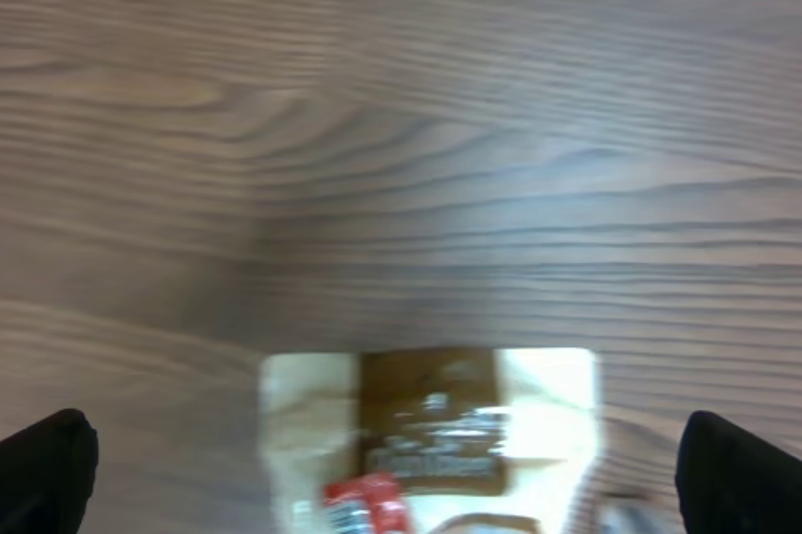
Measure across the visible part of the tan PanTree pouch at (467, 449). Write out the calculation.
Real size ≈ 15.7 cm
Edge pixels: (261, 449), (597, 449)
Size in pixels = 597 − 261 = 336 px
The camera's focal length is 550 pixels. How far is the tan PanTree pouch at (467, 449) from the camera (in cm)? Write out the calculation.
Depth = focal length × real size / size in pixels = 550 × 15.7 / 336 = 25.7 cm
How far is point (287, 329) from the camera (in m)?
0.268
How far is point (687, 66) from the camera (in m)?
0.247
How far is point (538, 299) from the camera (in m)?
0.258
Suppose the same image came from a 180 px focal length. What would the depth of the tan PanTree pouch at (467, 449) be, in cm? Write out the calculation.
Depth = focal length × real size / size in pixels = 180 × 15.7 / 336 = 8.4 cm
